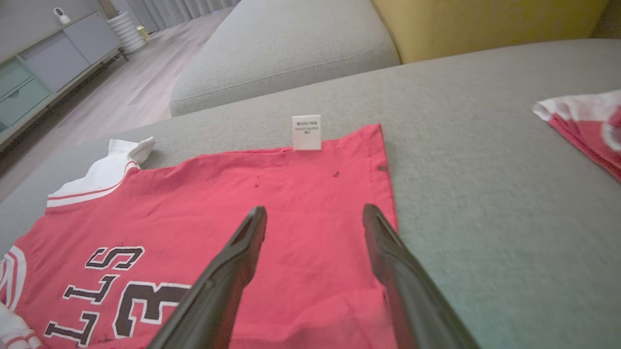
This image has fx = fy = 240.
Prompt: Tell me the distance between the white label near <307, 132> and the yellow cushion near <485, 24>. Give it in cm. Return JSON.
Response: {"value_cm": 38.4}

Prompt: What depth would a depth sensor at the camera report for the white label near <307, 132> in cm? Return JSON.
Response: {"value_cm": 22.3}

Prompt: Tell me the distance from the camera to the surface at <398, 183>. Give it in cm. Return JSON.
Response: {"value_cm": 19.1}

